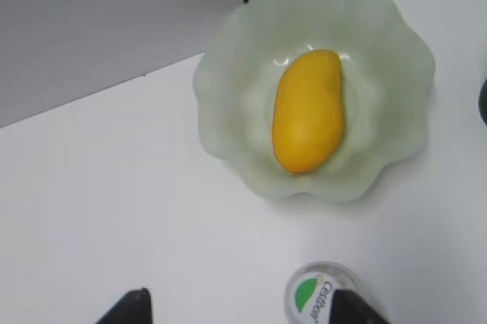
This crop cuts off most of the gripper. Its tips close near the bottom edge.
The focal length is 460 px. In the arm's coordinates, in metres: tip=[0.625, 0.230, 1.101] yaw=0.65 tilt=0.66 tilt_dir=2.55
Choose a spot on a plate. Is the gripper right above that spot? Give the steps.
Plate: pixel (228, 94)
Spot straight below the gripper: (297, 319)
Offset right in the image ≈ -0.077 m
Offset up in the image ≈ 0.217 m
Image right, in the arm's axes = (cos(yaw), sin(yaw)) = (cos(0.65), sin(0.65)) = (0.796, 0.605)
Image up, in the arm's axes = (-sin(yaw), cos(yaw)) = (-0.605, 0.796)
Move = offset right × image right + offset up × image up = -0.077 × (0.796, 0.605) + 0.217 × (-0.605, 0.796) = (-0.193, 0.126) m
New position = tip + move = (0.625, 0.230) + (-0.193, 0.126) = (0.432, 0.356) m
Distance to move = √((-0.193)² + 0.126²) = 0.230 m
Lined up (within 0.02 m)? 0.230 ≥ 0.02, so no
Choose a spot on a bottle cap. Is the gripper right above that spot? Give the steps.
Bottle cap: pixel (315, 301)
Spot straight below the gripper: (297, 319)
Offset right in the image ≈ 0.010 m
Offset up in the image ≈ 0.010 m
Image right, in the arm's axes = (cos(yaw), sin(yaw)) = (cos(0.65), sin(0.65)) = (0.796, 0.605)
Image up, in the arm's axes = (-sin(yaw), cos(yaw)) = (-0.605, 0.796)
Move = offset right × image right + offset up × image up = 0.010 × (0.796, 0.605) + 0.010 × (-0.605, 0.796) = (0.002, 0.014) m
New position = tip + move = (0.625, 0.230) + (0.002, 0.014) = (0.627, 0.244) m
Distance to move = √(0.002² + 0.014²) = 0.014 m
Lined up (within 0.02 m)? 0.014 < 0.02, so yes
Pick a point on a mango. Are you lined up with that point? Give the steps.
Mango: pixel (308, 106)
Spot straight below the gripper: (297, 319)
Offset right in the image ≈ 0.003 m
Offset up in the image ≈ 0.184 m
Image right, in the arm's axes = (cos(yaw), sin(yaw)) = (cos(0.65), sin(0.65)) = (0.796, 0.605)
Image up, in the arm's axes = (-sin(yaw), cos(yaw)) = (-0.605, 0.796)
Move = offset right × image right + offset up × image up = 0.003 × (0.796, 0.605) + 0.184 × (-0.605, 0.796) = (-0.109, 0.148) m
New position = tip + move = (0.625, 0.230) + (-0.109, 0.148) = (0.516, 0.378) m
Distance to move = √((-0.109)² + 0.148²) = 0.184 m
Lined up (within 0.02 m)? 0.184 ≥ 0.02, so no
